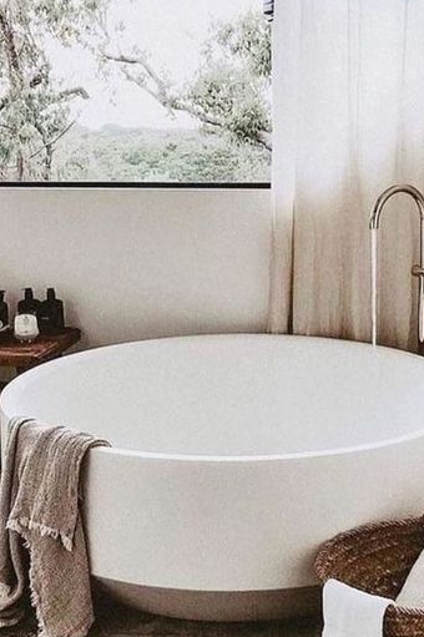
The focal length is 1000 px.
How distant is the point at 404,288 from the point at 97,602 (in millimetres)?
1604

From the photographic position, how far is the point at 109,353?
3460 millimetres

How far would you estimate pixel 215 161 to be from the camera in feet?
12.6

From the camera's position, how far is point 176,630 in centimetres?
260

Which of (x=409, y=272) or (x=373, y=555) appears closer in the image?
(x=373, y=555)

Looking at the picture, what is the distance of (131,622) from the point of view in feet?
8.69

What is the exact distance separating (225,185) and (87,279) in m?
0.65

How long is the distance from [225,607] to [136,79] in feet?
7.01

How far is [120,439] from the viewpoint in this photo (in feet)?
11.2

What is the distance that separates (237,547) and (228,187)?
1715mm

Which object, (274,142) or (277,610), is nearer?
(277,610)

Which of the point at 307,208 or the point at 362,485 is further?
the point at 307,208

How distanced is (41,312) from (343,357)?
3.84ft

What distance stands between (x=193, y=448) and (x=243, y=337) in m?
0.44

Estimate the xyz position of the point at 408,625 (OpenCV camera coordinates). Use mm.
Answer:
(412, 640, 2131)

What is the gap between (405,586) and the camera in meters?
2.48

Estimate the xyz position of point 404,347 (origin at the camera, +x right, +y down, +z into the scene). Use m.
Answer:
(0.71, 0.10, 3.65)

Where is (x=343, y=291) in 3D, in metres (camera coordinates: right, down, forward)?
(0.48, -0.10, 3.65)

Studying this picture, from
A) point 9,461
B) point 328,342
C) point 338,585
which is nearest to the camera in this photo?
point 338,585

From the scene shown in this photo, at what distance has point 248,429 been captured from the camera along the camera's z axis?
3.57m

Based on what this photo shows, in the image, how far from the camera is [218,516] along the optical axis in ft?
7.89

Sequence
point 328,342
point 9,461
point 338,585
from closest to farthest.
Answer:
point 338,585 < point 9,461 < point 328,342

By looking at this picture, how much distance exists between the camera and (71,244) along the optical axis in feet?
12.8
